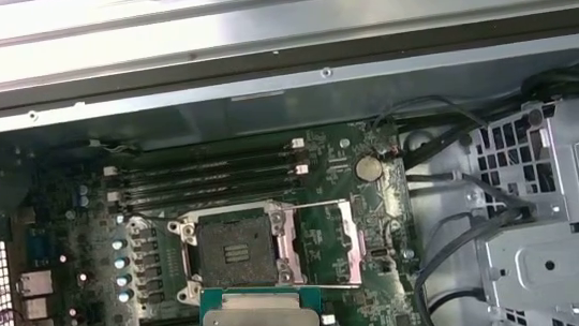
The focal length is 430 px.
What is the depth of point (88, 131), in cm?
27.5
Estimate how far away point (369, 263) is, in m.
0.34
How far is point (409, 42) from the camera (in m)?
0.20
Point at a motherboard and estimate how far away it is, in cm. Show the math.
Pixel: (130, 231)
Endpoints: (23, 287), (419, 250)
Apparent span = sqrt((419 - 23)^2 + (287 - 250)^2) = 398 px
Actual span: about 30.2 cm
Distance = focal length * actual span / apparent span = 430 * 30.2 / 398 = 32.6 cm
